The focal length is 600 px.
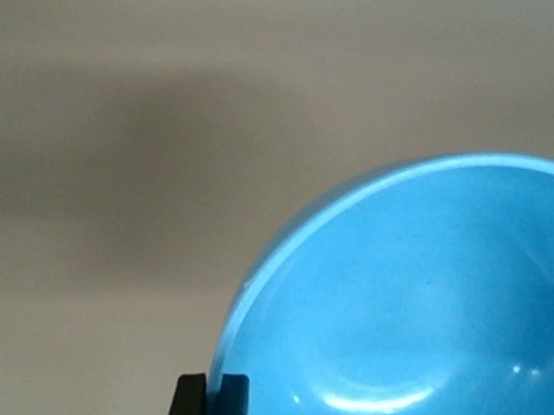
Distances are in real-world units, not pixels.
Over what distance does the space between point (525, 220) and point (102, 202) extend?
244 millimetres

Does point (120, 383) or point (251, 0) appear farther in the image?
point (120, 383)

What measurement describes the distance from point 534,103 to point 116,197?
0.27 m

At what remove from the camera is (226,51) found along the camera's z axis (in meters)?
0.32

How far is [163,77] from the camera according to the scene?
0.32 m

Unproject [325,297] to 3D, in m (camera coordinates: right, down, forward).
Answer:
(0.014, 0.026, 0.177)

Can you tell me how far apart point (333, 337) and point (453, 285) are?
0.128ft

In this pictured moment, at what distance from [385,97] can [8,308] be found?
26.1cm

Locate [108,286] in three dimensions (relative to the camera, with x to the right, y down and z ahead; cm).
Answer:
(-10.5, 4.9, 36.8)

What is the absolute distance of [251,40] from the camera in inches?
12.56

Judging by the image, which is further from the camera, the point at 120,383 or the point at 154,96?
the point at 120,383

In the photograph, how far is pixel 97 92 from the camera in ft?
1.02

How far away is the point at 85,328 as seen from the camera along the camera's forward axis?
1.245 feet

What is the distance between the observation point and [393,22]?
33.3cm

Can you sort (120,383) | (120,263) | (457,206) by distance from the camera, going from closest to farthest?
(457,206)
(120,263)
(120,383)

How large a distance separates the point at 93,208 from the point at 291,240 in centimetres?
23.3

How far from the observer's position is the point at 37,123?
31.0 centimetres

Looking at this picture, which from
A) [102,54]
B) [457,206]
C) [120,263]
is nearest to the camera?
[457,206]

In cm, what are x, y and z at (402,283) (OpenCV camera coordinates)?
(3.7, 2.2, 17.9)

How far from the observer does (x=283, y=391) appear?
18.1 cm

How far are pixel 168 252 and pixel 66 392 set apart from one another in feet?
0.42

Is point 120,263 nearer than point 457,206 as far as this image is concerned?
No

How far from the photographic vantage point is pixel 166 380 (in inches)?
16.36
